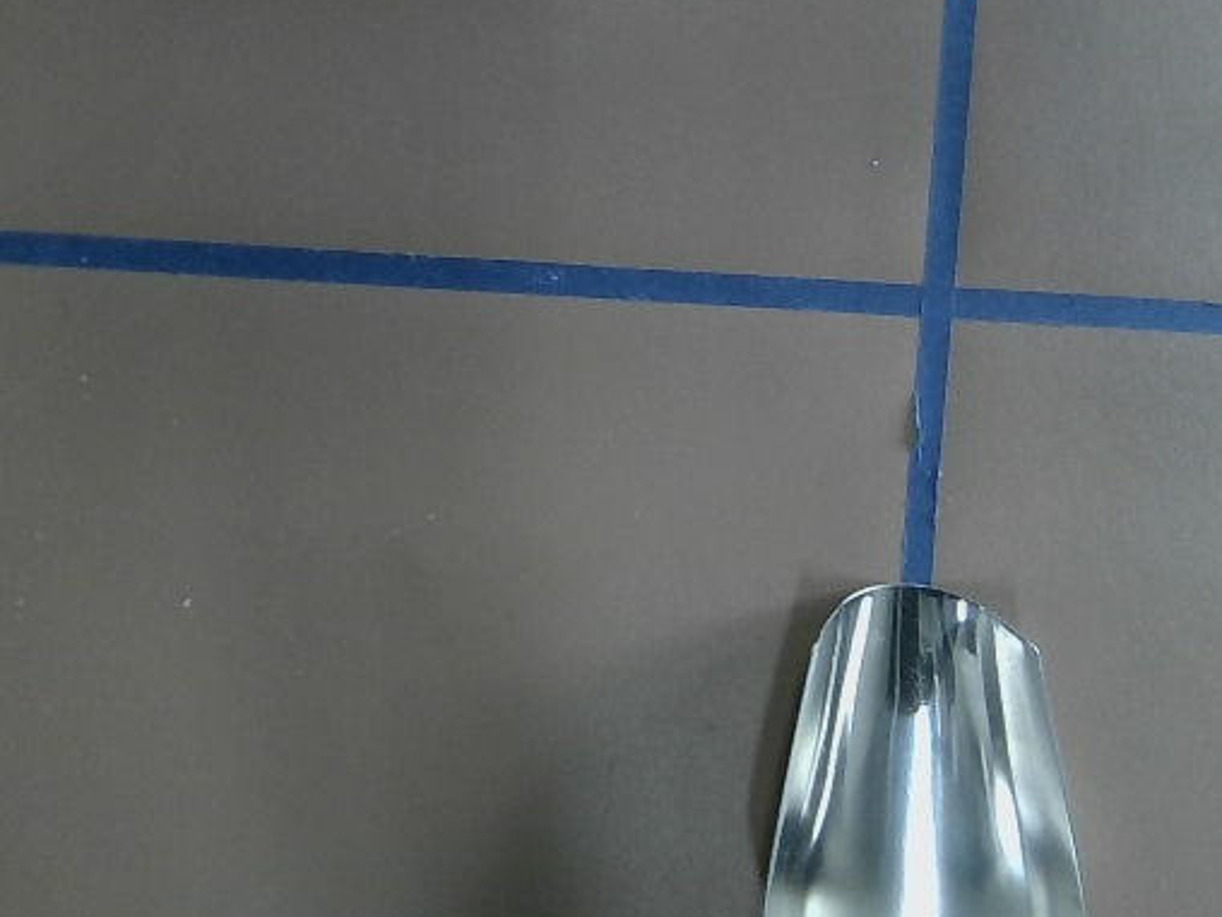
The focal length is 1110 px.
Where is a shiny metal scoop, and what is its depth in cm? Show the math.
Location: (922, 886)
Endpoints: (782, 795), (1064, 795)
Apparent size = 1064 − 782 = 282 px
True size ≈ 8.7 cm
Distance from the camera = focal length × true size / apparent size = 1110 × 8.7 / 282 = 34.2 cm
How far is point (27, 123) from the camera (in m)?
0.33
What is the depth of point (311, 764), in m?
0.35
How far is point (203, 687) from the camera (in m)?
0.34
